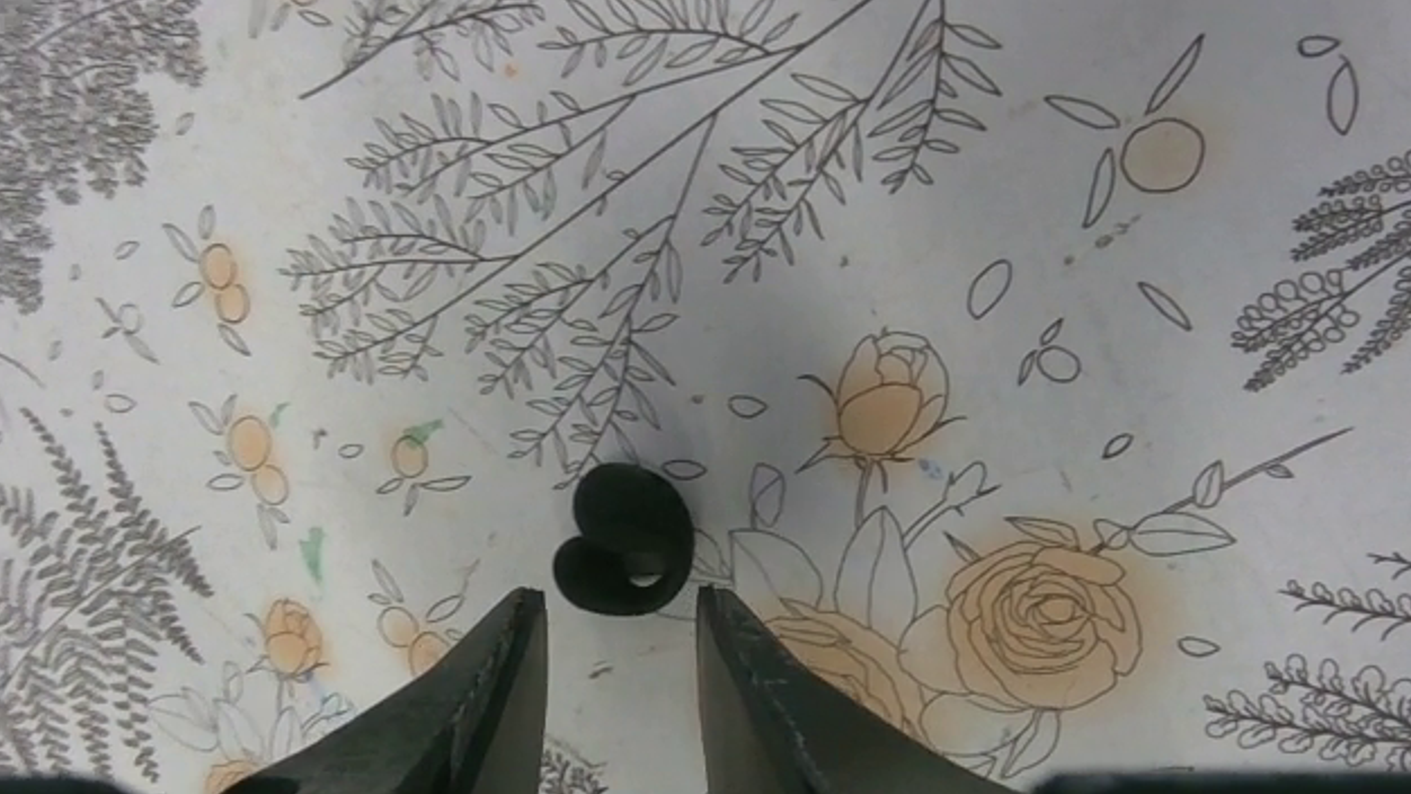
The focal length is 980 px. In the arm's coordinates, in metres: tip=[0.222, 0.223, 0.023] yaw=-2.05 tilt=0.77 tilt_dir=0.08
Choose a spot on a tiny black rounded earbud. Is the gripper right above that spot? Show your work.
Tiny black rounded earbud: at (620, 567)
Where the gripper would land: (667, 582)
Offset right in the picture ≈ -0.009 m
Offset up in the picture ≈ 0.001 m
Picture right, in the arm's axes = (cos(yaw), sin(yaw)) = (cos(-2.05), sin(-2.05)) = (-0.461, -0.887)
Picture up, in the arm's axes = (-sin(yaw), cos(yaw)) = (0.887, -0.461)
Move = offset right · picture right + offset up · picture up = -0.009 · (-0.461, -0.887) + 0.001 · (0.887, -0.461) = (0.005, 0.008) m
Target = tip + move = (0.222, 0.223) + (0.005, 0.008) = (0.227, 0.231) m
Distance to move = √(0.005² + 0.008²) = 0.009 m
Lined up (within 0.02 m)? 0.009 < 0.02, so yes
